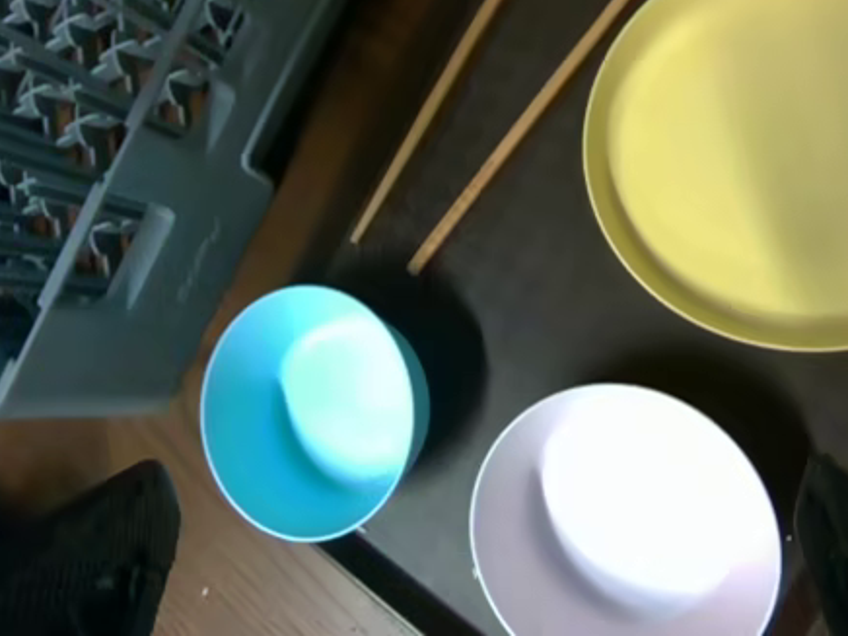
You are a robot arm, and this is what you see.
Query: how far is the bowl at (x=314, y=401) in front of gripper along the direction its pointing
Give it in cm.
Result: Close to 21.7 centimeters.
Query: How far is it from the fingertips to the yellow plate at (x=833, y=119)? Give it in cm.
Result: Roughly 26.3 centimeters.
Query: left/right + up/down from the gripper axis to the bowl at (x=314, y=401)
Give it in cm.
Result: To center the bowl at (x=314, y=401) on the tool axis, the gripper moves 9.0 centimeters to the left and 13.3 centimeters down.
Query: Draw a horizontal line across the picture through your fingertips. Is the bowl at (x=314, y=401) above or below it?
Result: In the picture, the bowl at (x=314, y=401) is above the fingertips.
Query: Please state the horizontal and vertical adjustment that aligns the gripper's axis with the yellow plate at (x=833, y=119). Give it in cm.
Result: It's 15.7 centimeters to the right and 2.2 centimeters up.
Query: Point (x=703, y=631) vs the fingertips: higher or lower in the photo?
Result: In the photo, point (x=703, y=631) appears lower than the fingertips.
